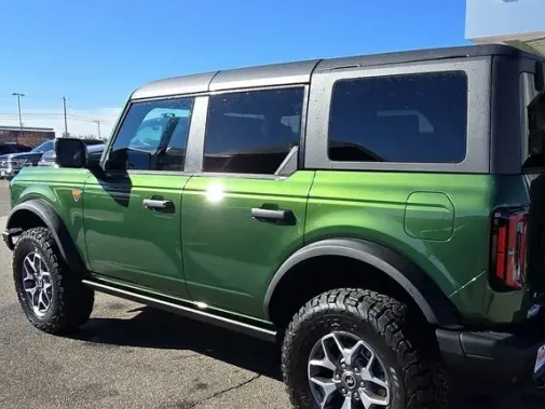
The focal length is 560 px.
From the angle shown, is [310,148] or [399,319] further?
[310,148]

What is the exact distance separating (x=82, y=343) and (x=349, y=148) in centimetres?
287

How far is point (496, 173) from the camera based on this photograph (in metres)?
2.39

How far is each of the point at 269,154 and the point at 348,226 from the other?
2.49 ft

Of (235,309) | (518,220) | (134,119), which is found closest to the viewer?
(518,220)

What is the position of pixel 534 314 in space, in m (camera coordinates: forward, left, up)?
(2.60, -1.26, -0.53)

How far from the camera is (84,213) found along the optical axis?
4.28 metres

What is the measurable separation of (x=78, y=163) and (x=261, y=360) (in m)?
1.96

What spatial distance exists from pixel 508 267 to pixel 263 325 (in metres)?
1.50

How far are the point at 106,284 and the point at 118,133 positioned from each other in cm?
113

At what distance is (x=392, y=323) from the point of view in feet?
8.37

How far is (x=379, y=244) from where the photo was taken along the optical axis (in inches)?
104

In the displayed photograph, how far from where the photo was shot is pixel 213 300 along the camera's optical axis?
11.5ft

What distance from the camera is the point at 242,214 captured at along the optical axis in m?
3.20

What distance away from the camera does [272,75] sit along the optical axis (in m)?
3.35

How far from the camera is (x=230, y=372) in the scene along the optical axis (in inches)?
154

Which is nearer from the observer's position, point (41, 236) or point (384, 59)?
point (384, 59)

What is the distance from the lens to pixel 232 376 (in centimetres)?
384

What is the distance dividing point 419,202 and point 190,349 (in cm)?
255

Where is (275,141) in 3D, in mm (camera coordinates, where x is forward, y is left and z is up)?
(3256, -23, 360)

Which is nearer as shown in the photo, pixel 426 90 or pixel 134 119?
pixel 426 90

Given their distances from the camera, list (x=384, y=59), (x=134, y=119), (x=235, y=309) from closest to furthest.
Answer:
(x=384, y=59)
(x=235, y=309)
(x=134, y=119)

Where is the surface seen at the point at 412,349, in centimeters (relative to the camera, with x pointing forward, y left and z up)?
(252, -64, -66)
